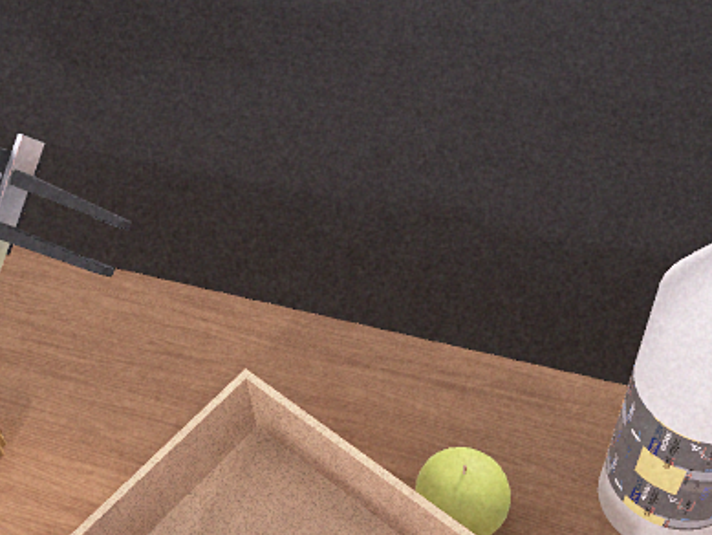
How far away does point <15, 420> sit from the point where this was shot in cm? -> 79.4 cm
How far away does point <257, 215> sit from the point where this was shot in cm? -> 118.6 cm
How far away does point <302, 422> sit from the point where this was shot in cm? -> 70.3 cm
